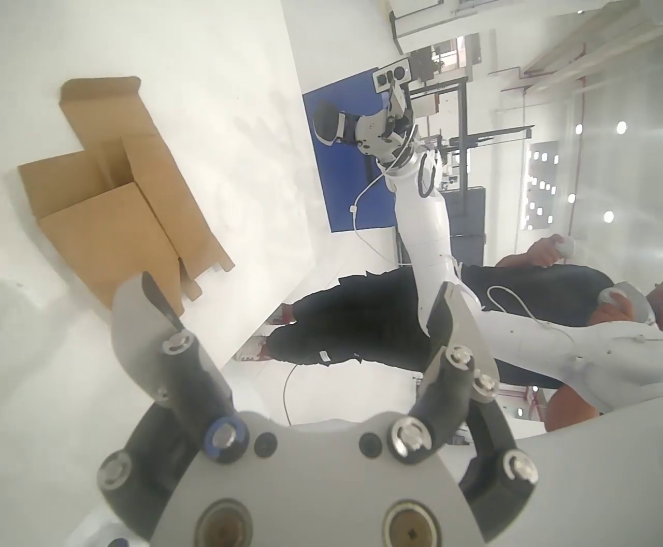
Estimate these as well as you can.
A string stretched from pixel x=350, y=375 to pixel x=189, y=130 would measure 106.4 inches.
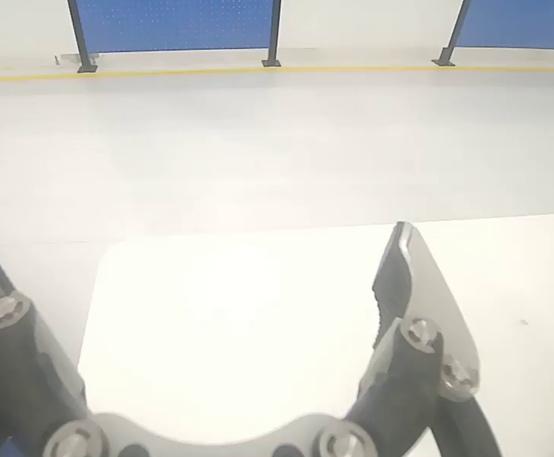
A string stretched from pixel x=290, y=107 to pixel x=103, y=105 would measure 49.1 inches.
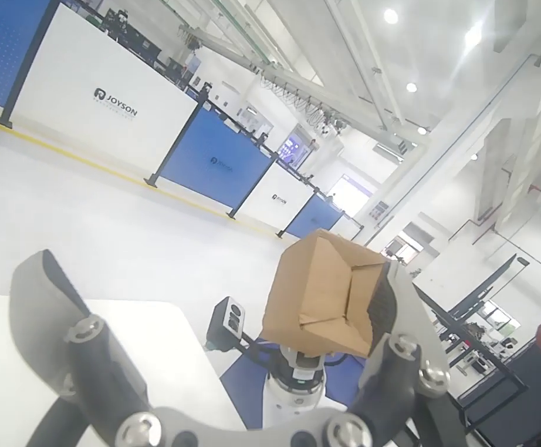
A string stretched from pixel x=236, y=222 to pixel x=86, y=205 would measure 97.4 inches.
